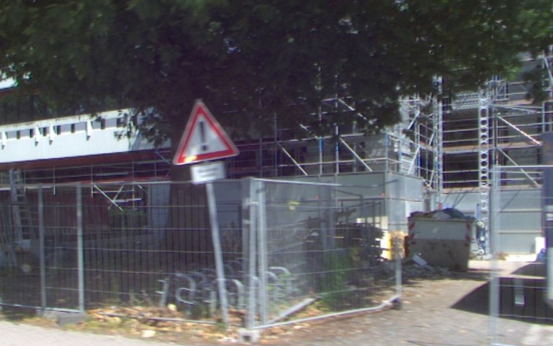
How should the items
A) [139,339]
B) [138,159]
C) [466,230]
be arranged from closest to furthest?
1. [139,339]
2. [466,230]
3. [138,159]

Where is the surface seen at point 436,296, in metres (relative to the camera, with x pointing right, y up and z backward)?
(2.93, -2.20, -11.81)

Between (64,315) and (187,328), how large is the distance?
1.86 m

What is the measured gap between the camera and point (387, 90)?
1541 centimetres

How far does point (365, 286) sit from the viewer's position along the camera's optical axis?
41.7 feet

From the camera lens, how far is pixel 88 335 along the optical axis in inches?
311

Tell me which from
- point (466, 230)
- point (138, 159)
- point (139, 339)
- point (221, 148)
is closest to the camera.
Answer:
point (139, 339)

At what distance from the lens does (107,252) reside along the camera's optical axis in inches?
783

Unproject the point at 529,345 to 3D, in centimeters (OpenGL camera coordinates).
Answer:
(307, -203, -788)

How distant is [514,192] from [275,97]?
63.1 ft

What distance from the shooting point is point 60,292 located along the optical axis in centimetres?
1197

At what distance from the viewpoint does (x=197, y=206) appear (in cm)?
1717

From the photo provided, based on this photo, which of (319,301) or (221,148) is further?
(319,301)

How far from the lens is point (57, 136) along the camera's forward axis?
37.1 m

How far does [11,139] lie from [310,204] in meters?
33.5

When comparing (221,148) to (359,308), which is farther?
(359,308)

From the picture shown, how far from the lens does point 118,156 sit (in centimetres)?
3638

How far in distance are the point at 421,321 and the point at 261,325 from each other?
2.66 m

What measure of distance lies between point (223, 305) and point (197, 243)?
7513 millimetres

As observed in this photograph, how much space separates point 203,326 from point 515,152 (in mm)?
28462

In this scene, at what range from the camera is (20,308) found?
9985mm

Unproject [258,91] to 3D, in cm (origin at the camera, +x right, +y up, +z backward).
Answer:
(-43, 174, -1454)

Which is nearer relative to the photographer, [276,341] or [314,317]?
[276,341]
